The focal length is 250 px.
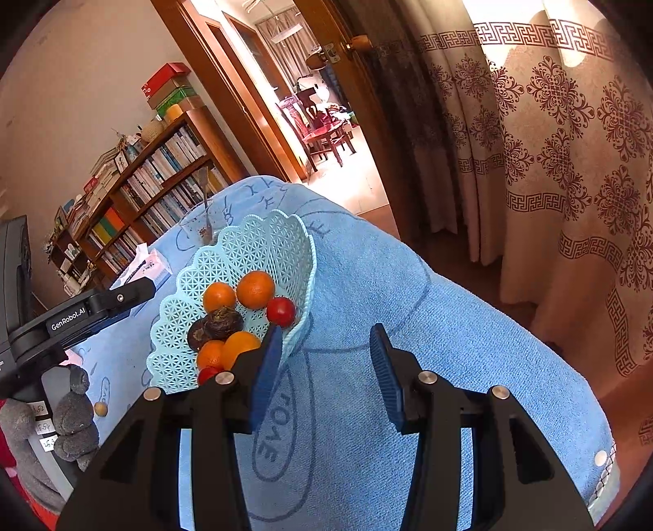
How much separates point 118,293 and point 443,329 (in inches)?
8.79

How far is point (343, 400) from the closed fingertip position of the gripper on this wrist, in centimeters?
5.9

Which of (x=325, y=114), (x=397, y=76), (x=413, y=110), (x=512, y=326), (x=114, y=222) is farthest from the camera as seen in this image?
(x=325, y=114)

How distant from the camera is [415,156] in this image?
0.90 m

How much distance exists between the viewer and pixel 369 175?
2133 millimetres

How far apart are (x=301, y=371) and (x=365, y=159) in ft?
8.65

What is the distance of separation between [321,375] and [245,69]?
2.50 metres

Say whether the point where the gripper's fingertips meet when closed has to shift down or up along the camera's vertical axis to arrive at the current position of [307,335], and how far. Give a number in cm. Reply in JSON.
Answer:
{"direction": "down", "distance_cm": 2.0}

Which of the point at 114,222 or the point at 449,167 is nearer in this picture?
the point at 449,167

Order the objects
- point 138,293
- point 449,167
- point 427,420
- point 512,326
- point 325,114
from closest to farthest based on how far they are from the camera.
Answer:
point 427,420
point 512,326
point 138,293
point 449,167
point 325,114

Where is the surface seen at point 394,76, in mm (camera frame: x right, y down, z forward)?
(260, -695, 692)

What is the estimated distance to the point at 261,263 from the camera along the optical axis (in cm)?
28.1

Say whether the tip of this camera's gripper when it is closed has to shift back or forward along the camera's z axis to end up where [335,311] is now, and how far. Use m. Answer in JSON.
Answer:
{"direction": "forward", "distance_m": 0.072}

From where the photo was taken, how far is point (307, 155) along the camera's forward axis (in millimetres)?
2731

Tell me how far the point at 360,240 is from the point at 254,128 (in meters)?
1.32

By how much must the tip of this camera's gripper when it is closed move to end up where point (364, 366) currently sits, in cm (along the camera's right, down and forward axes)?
(2.7, 3.1, 3.2)

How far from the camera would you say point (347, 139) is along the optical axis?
2.72 metres

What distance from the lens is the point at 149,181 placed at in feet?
3.92

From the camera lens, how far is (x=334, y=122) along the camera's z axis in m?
2.73

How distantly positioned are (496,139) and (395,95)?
16.26 inches

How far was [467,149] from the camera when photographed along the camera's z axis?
61.6cm

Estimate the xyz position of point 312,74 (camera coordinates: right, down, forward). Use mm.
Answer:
(-213, -3675, 3760)

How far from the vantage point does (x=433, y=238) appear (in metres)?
1.12

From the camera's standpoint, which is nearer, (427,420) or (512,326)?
(427,420)

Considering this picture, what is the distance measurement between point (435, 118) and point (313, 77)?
4266 millimetres

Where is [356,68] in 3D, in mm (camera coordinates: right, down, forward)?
(90, -543, 524)

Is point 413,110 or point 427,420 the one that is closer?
point 427,420
